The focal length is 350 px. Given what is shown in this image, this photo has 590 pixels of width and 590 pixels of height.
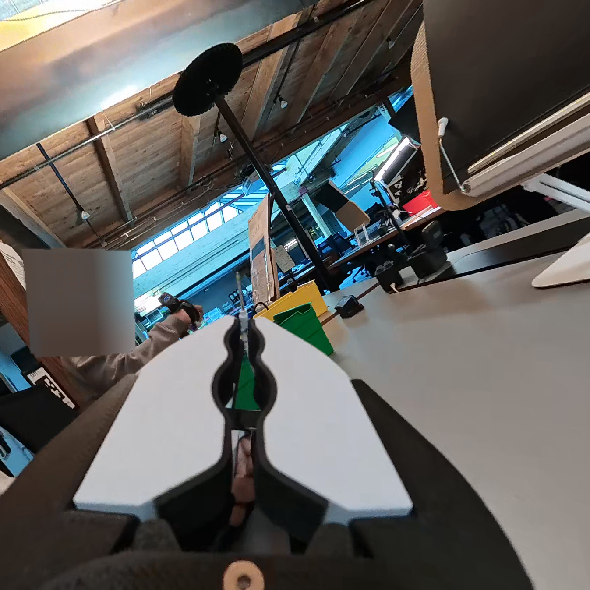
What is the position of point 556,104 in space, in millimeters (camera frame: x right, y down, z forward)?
(209, -152, 359)

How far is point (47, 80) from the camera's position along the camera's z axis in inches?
83.40

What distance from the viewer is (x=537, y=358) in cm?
31.9

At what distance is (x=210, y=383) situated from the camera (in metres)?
0.089

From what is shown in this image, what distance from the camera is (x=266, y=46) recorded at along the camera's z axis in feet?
13.862

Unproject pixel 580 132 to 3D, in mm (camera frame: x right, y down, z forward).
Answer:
(214, -119, 333)

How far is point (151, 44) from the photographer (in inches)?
94.20

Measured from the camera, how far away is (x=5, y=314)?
1.630 metres

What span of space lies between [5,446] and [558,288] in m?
0.987

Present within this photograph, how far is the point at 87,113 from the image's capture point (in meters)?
2.192

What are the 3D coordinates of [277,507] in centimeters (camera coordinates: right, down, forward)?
(-0.4, 4.5, 6.8)

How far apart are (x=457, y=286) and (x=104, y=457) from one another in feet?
2.100

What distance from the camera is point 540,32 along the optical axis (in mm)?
370

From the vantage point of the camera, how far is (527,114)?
38.0 cm
